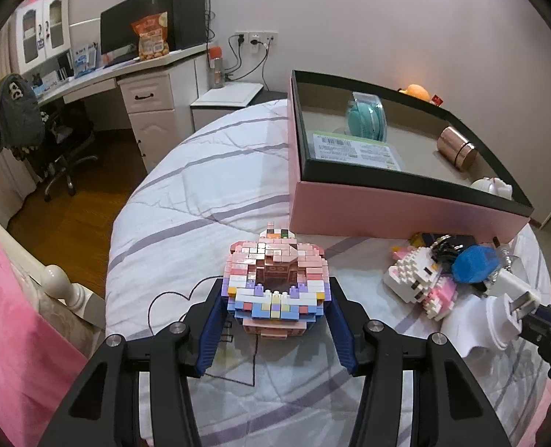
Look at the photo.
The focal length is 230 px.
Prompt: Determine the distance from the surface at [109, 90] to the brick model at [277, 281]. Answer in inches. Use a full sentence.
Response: The actual distance between the surface at [109, 90] and the brick model at [277, 281] is close to 82.5 inches.

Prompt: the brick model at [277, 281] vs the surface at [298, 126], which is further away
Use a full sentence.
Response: Seen from the camera, of the brick model at [277, 281] and the surface at [298, 126] the further one is the surface at [298, 126].

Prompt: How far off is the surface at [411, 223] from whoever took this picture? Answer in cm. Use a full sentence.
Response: From where the picture was taken, the surface at [411, 223] is about 14.1 centimetres away.

